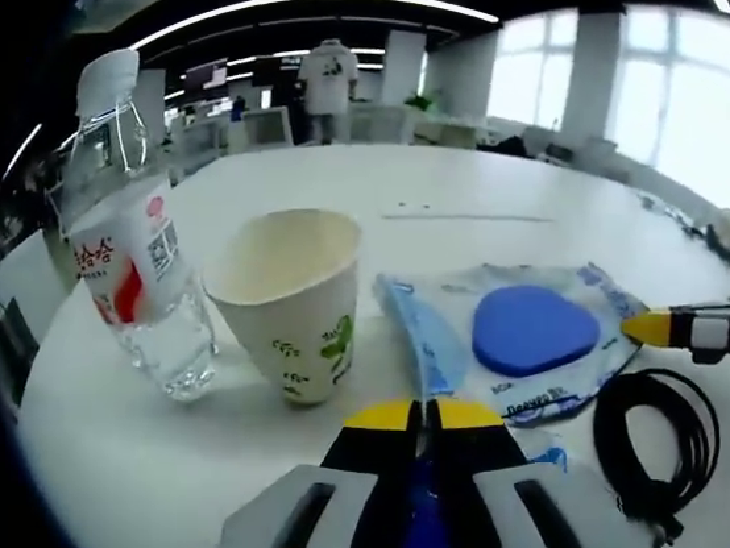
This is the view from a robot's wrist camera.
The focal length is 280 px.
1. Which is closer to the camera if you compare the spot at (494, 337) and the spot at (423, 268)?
The spot at (494, 337).
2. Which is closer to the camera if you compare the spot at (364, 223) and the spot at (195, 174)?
The spot at (364, 223).
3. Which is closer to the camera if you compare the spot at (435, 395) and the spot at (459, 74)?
The spot at (435, 395).
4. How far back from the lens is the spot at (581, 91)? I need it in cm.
About 176.7 centimetres.
